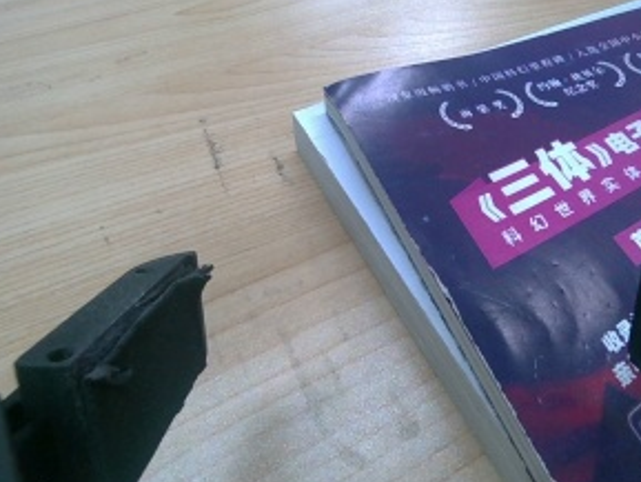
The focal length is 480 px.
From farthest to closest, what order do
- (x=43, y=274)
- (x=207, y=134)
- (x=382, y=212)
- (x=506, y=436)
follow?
1. (x=207, y=134)
2. (x=43, y=274)
3. (x=382, y=212)
4. (x=506, y=436)

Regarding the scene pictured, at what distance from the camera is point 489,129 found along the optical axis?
14.8 cm

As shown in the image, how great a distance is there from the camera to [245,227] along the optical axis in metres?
0.17

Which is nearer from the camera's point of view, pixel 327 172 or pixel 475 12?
pixel 327 172

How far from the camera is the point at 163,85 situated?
0.21 meters

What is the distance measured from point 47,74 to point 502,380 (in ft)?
0.72

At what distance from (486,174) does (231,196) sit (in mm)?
88

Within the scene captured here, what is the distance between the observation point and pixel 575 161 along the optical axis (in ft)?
0.46

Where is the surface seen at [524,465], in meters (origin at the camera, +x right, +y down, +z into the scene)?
(0.045, 0.049, 0.101)

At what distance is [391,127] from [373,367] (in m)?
0.07

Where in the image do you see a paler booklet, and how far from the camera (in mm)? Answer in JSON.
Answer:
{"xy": [382, 254], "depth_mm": 137}

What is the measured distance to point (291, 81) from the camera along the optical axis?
208 mm

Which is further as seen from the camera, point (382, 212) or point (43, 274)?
point (43, 274)

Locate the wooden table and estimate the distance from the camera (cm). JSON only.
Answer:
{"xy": [94, 112], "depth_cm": 20.3}

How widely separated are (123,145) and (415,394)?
0.466ft

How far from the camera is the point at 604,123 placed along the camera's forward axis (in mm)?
148

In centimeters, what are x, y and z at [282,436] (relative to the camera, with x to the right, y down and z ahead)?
(-1.0, 5.1, 12.6)

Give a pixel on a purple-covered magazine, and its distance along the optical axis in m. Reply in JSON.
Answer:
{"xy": [604, 234], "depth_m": 0.125}

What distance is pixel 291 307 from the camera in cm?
14.7

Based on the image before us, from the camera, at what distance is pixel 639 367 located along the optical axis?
3.87 inches
